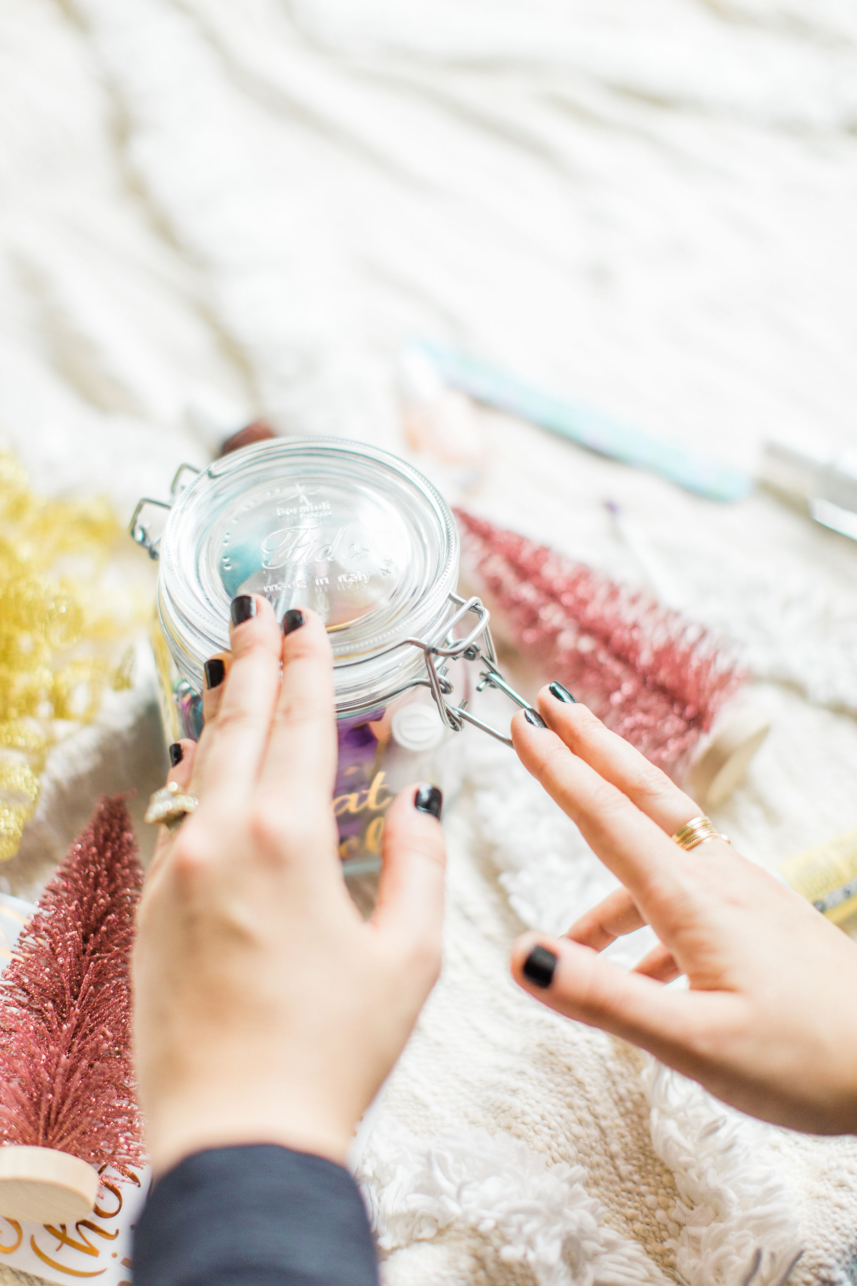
- What's farther from the viewpoint: the glass jar at pixel <355, 588> or the surface at <529, 856>?
A: the surface at <529, 856>
B: the glass jar at pixel <355, 588>
- A
- Tell me the distance from the viewpoint to the metal clasp on jar at pixel <457, 653>.
A: 3 inches
B: 11 inches
C: 6 inches
D: 21 inches
- B
- Give the depth of the pink bottle brush tree at pixel <603, 643> relative to the camera.
A: 16 inches
B: 25 inches
- A
- How far off is the surface at <652, 663> from whoever took this picture?
A: 41 inches
B: 9 inches
C: 15 inches
D: 25 inches
- C
- Please report the distance between the lens and the surface at <574, 513>.
A: 36 inches
B: 19 inches
- B
- Camera-to-surface at <110, 328> range?
A: 20 inches
B: 14 inches
- A
